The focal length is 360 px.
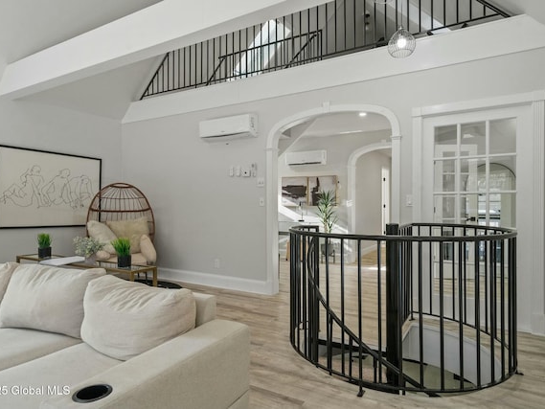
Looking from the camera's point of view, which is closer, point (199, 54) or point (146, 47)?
point (146, 47)

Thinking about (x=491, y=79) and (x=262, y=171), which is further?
(x=262, y=171)

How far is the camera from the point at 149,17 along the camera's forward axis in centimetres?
288

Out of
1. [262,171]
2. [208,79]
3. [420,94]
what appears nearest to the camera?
[420,94]

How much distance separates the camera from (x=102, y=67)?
3349 mm

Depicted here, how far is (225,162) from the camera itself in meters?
4.71

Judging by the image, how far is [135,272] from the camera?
358 centimetres

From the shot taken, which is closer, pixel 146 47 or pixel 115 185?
pixel 146 47

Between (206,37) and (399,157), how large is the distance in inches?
83.4

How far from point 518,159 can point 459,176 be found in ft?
1.60

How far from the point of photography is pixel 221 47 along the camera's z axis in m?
5.65

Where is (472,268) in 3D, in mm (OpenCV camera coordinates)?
(1958, 627, 3440)

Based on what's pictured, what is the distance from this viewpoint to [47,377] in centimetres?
151

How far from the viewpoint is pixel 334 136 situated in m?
7.47

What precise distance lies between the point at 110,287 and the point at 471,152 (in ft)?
10.6

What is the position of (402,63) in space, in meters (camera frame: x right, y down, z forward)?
(1.30, -1.41, 3.52)

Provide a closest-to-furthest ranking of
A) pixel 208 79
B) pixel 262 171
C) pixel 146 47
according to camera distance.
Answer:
pixel 146 47 < pixel 262 171 < pixel 208 79

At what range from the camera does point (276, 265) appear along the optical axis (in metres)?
4.39

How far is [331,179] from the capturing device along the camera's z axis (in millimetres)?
7576

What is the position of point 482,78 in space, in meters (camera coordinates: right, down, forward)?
(1.89, -1.14, 3.18)

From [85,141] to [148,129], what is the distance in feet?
2.98

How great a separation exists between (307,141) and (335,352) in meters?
5.22

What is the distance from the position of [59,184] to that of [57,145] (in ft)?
1.79
